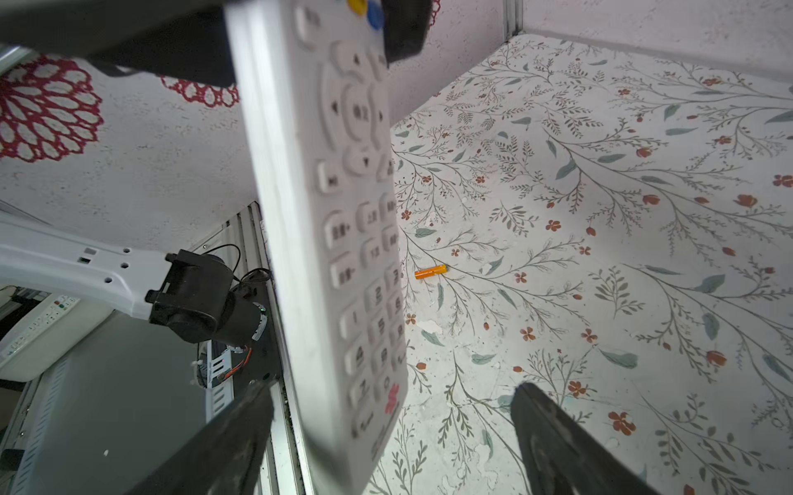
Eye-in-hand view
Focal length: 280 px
After applying np.flipud to the image, which would appear lower, the orange battery at (436, 270) or the remote?
the remote
Using a depth slice that isolates whichever of the orange battery at (436, 270) and the remote is nearer, would the slice exclude the remote?
no
Under the convention that brightness falls off with distance from the lens in a depth image, which object shows up more brightly, the orange battery at (436, 270) or the remote?
the remote
To switch this shot from landscape to portrait, suppose you rotate it a quarter turn to the right, clockwise. Would the orange battery at (436, 270) then sit above or below the remote?
below
Taking image rows numbered from the bottom, is the row of the remote minus the row of the orange battery at (436, 270) negative or positive?
positive
Seen from the camera, does reaching the remote from its right put the hand between the orange battery at (436, 270) and the remote?
yes
